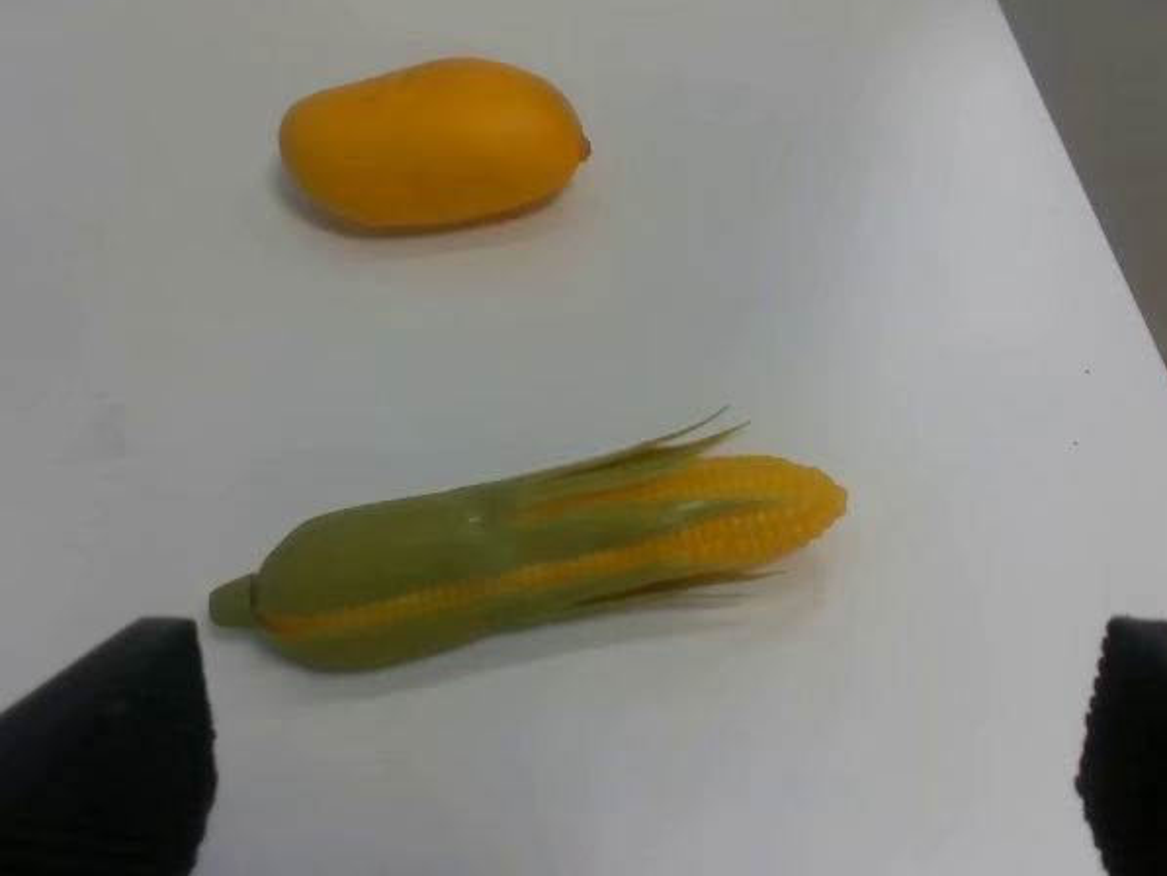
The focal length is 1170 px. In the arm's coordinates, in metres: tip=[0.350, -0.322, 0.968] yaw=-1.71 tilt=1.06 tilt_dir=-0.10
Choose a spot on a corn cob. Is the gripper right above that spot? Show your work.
Corn cob: at (384, 583)
Where the gripper would land: below the image
Error right in the image ~ -0.089 m
Error up in the image ~ 0.133 m
Image right, in the arm's axes = (cos(yaw), sin(yaw)) = (cos(-1.71), sin(-1.71)) = (-0.139, -0.990)
Image up, in the arm's axes = (-sin(yaw), cos(yaw)) = (0.990, -0.139)
Move = error right * image right + error up * image up = -0.089 * (-0.139, -0.990) + 0.133 * (0.990, -0.139) = (0.144, 0.070) m
Goal = tip + move = (0.350, -0.322) + (0.144, 0.070) = (0.494, -0.252) m
Length of the move = sqrt(0.144**2 + 0.070**2) = 0.160 m
Lined up (within 0.02 m)? 0.160 >= 0.02, so no
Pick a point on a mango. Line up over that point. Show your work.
Mango: at (450, 141)
Where the gripper would land: below the image
Error right in the image ~ -0.078 m
Error up in the image ~ 0.307 m
Image right, in the arm's axes = (cos(yaw), sin(yaw)) = (cos(-1.71), sin(-1.71)) = (-0.139, -0.990)
Image up, in the arm's axes = (-sin(yaw), cos(yaw)) = (0.990, -0.139)
Move = error right * image right + error up * image up = -0.078 * (-0.139, -0.990) + 0.307 * (0.990, -0.139) = (0.315, 0.035) m
Goal = tip + move = (0.350, -0.322) + (0.315, 0.035) = (0.665, -0.287) m
Length of the move = sqrt(0.315**2 + 0.035**2) = 0.317 m
Lined up already (within 0.02 m)? 0.317 >= 0.02, so no
